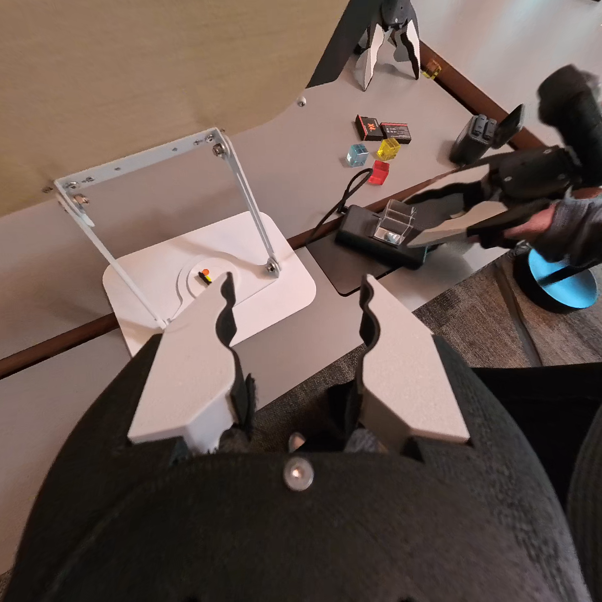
Of pixel <140, 374> and the table at <293, 169>, the lower depth value goes to pixel <140, 374>.
Of the two, pixel <85, 481> and pixel <153, 107>, the one nearest the camera is pixel <85, 481>.
In the depth comparison of pixel <48, 416> and pixel <497, 325>, the closer one is pixel <48, 416>.
